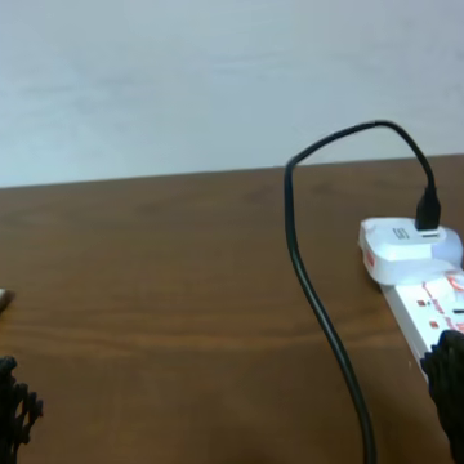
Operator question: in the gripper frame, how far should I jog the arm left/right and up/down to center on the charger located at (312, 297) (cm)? Right by 4.7 cm, down by 3.3 cm.
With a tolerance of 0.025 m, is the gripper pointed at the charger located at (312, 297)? Nope.
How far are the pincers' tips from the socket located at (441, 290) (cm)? Around 28.6 cm.
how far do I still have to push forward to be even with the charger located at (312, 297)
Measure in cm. Around 8.5 cm.
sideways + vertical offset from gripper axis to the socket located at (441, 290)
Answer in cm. Right by 17.8 cm, down by 10.2 cm.
